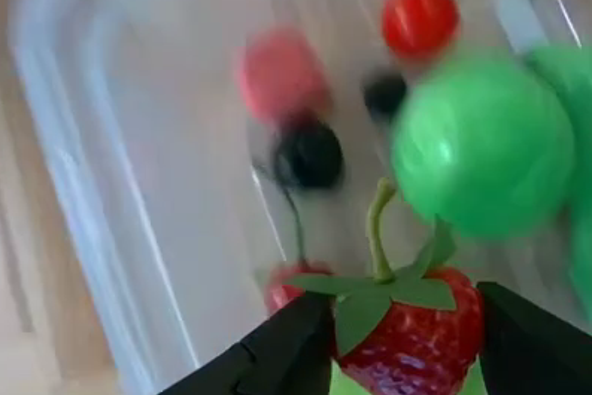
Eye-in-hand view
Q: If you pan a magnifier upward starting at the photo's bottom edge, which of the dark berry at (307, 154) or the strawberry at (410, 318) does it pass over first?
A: The strawberry
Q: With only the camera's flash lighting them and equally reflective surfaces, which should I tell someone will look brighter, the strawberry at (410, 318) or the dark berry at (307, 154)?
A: The strawberry
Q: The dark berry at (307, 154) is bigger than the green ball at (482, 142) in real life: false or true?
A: False
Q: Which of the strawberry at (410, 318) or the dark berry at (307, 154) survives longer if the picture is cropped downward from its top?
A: The strawberry
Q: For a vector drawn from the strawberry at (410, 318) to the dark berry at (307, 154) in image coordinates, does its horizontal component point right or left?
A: Left
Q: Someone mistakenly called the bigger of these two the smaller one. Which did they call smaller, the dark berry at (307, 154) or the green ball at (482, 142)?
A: The green ball
